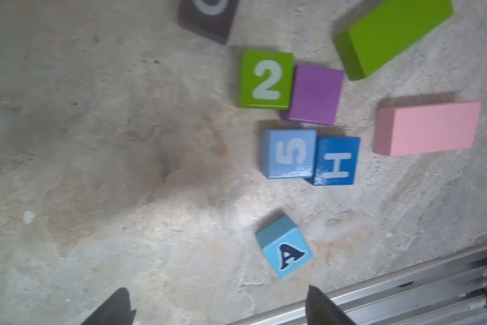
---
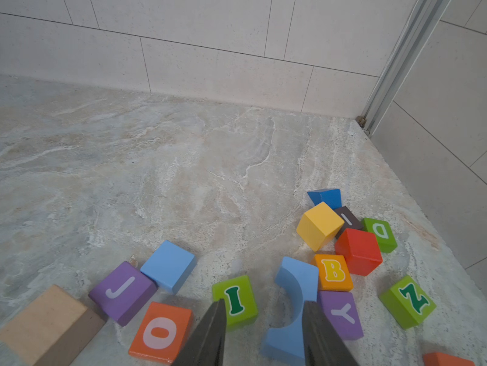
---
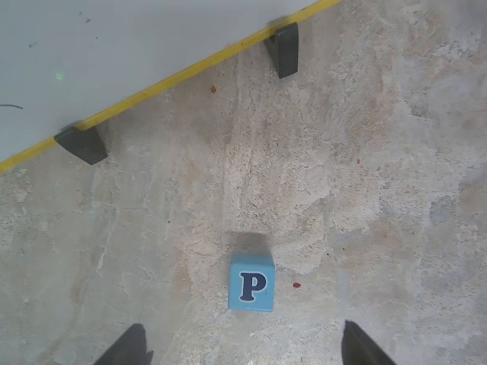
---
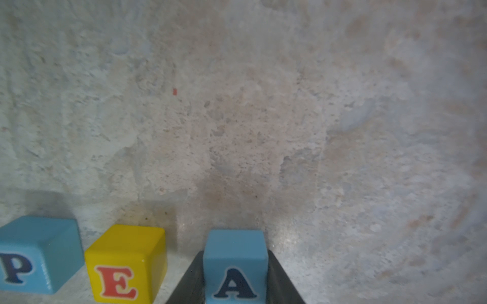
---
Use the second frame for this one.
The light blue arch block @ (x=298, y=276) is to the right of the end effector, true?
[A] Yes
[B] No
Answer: A
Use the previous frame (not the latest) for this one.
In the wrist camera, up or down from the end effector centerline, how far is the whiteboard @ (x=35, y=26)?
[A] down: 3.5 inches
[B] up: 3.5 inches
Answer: B
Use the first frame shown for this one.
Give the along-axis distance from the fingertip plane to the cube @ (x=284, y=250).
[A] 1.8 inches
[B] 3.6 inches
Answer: A
